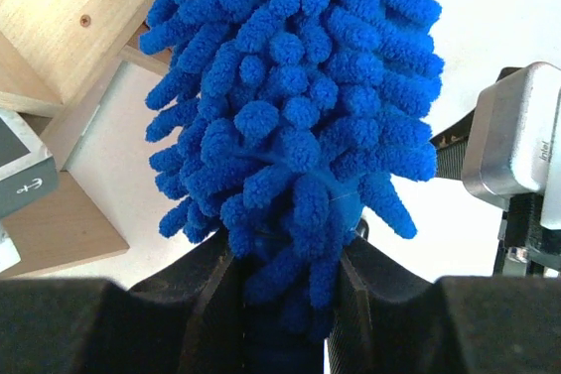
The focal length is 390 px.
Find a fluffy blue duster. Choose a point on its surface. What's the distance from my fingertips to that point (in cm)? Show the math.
Where the fingertips would meet: at (286, 212), depth ≈ 14.9 cm
Fluffy blue duster: at (298, 90), depth ≈ 10.2 cm
Forward = object depth - fingertip depth = 10.2 - 14.9 = -4.7 cm
Right of the fingertips ≈ 0.4 cm
Down from the fingertips ≈ -3.7 cm
Total distance = √(forward² + right² + down²) = √((-4.7)² + 0.4² + (-3.7)²) = 6.0 cm
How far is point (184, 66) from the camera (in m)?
0.111
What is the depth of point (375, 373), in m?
0.064
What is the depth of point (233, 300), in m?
0.087
